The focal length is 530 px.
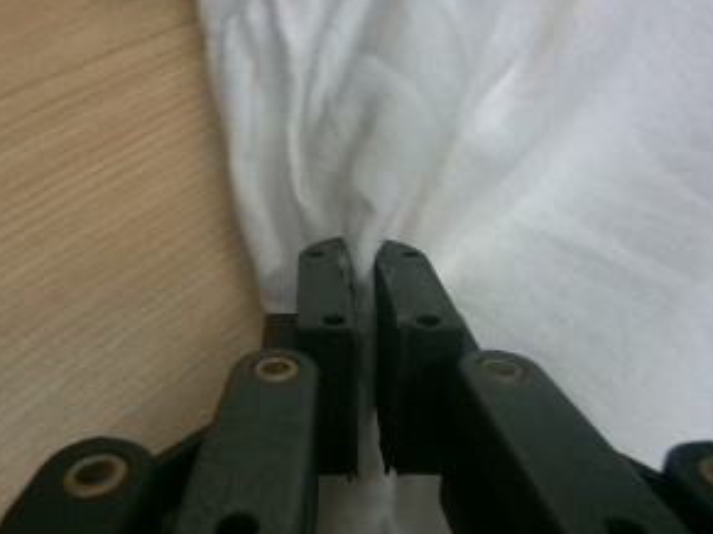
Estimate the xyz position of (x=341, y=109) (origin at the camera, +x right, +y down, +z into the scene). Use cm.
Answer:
(-0.4, -3.7, 12.5)

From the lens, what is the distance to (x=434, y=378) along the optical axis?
0.080 meters

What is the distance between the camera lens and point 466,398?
0.232 ft

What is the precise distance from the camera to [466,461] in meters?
0.074

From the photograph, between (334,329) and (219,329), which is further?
(219,329)

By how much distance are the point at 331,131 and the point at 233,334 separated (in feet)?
0.166

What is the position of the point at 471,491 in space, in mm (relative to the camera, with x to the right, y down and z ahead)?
(15, 30, 72)

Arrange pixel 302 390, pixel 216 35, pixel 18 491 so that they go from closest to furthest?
1. pixel 302 390
2. pixel 18 491
3. pixel 216 35

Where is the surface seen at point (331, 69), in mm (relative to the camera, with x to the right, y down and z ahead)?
(-6, -49, 132)

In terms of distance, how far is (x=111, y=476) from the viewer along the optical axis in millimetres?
56

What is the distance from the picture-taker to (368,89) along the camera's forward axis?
0.434ft

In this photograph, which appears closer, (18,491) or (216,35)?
(18,491)

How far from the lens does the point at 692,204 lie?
169mm

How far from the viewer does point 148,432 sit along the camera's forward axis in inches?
4.07

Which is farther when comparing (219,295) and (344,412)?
(219,295)

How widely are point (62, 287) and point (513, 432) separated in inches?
3.70

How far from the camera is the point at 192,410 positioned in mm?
107

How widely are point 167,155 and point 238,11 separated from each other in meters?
0.044

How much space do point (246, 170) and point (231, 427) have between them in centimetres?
6.5

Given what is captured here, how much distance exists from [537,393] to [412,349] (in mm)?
18

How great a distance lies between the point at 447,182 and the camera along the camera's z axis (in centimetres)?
13.3

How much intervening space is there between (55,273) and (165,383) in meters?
0.034

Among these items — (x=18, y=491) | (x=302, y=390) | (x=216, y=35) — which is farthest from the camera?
(x=216, y=35)
